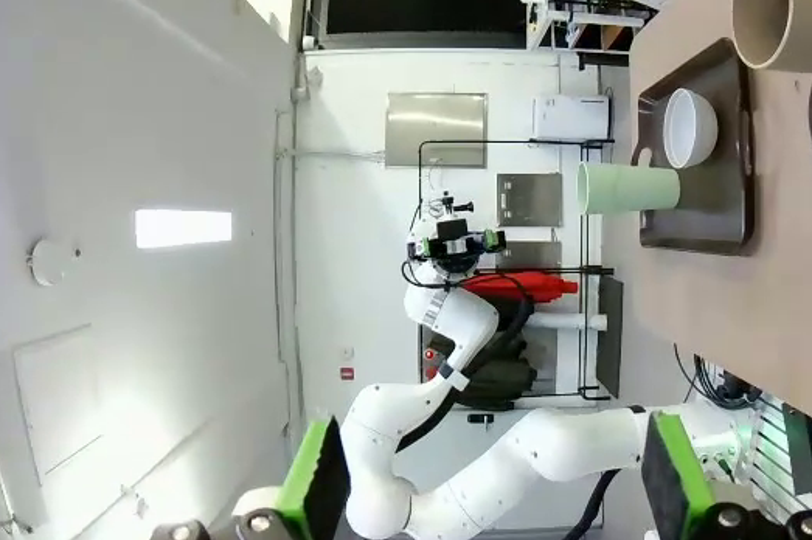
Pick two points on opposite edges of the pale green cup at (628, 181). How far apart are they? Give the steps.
True span: about 6.9 cm
Edges: (628, 166), (628, 210)
Apparent span = 210 - 166 = 44 px
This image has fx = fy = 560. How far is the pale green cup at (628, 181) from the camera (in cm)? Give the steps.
Depth = focal length * true span / apparent span = 560 * 6.9 / 44 = 87.8 cm
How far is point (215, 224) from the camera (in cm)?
276.9
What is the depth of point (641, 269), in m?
1.096
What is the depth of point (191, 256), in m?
2.517
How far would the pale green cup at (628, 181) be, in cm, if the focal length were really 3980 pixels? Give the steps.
Depth = focal length * true span / apparent span = 3980 * 6.9 / 44 = 624.1 cm
